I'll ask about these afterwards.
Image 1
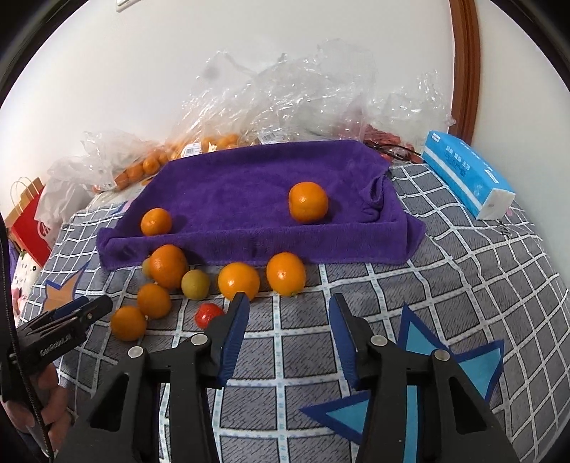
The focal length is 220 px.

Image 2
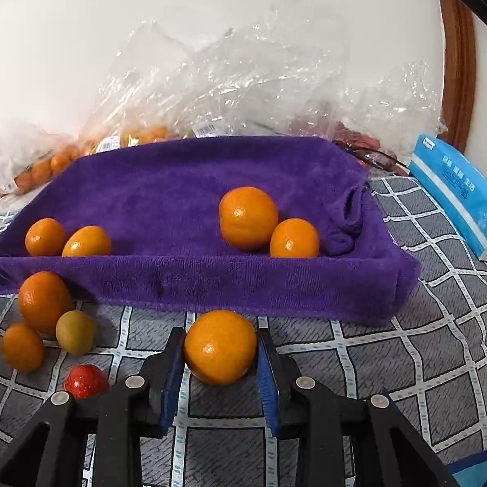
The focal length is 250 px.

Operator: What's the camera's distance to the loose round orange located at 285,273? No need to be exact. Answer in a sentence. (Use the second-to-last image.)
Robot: The loose round orange located at 285,273 sits 7 in from the camera.
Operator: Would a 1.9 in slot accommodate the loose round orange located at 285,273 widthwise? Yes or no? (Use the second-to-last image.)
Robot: yes
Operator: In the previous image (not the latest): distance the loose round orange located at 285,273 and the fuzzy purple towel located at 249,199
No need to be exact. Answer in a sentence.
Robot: As the crow flies, the loose round orange located at 285,273 to the fuzzy purple towel located at 249,199 is 6 in.
